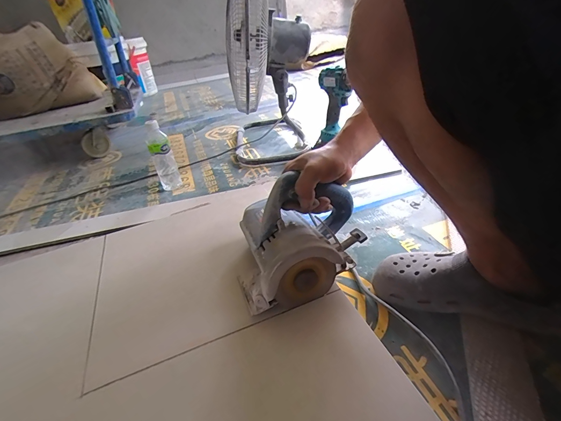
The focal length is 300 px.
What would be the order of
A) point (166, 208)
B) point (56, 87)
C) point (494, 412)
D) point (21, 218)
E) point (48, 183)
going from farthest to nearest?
point (56, 87)
point (48, 183)
point (21, 218)
point (166, 208)
point (494, 412)

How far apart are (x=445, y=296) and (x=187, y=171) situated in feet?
2.69

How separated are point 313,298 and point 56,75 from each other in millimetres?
1366

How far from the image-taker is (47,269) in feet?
1.87

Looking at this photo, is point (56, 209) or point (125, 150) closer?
point (56, 209)

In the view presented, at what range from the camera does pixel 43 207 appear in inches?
35.07

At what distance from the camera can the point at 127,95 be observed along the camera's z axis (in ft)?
3.75

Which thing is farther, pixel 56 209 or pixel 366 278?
pixel 56 209

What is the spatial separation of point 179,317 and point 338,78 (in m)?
0.67

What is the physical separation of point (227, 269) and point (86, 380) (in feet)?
0.79

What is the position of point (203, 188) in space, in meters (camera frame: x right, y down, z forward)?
(-0.227, -0.064, 0.893)

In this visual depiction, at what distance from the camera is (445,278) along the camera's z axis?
0.44m

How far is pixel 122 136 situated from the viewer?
1390 mm

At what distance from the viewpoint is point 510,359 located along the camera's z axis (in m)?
0.40

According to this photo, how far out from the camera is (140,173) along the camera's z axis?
1024 mm

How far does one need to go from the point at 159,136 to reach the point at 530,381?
896 millimetres

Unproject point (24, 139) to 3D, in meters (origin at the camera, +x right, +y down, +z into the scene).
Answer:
(-0.877, -0.244, 1.043)

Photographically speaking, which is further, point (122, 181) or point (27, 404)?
point (122, 181)

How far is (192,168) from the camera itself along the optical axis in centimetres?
101.5

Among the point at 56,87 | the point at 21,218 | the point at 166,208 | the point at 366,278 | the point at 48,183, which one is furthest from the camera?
the point at 56,87

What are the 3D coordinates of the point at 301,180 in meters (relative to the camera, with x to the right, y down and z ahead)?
(0.029, -0.040, 0.414)

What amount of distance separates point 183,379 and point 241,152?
2.482ft

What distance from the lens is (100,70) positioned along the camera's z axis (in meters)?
1.63
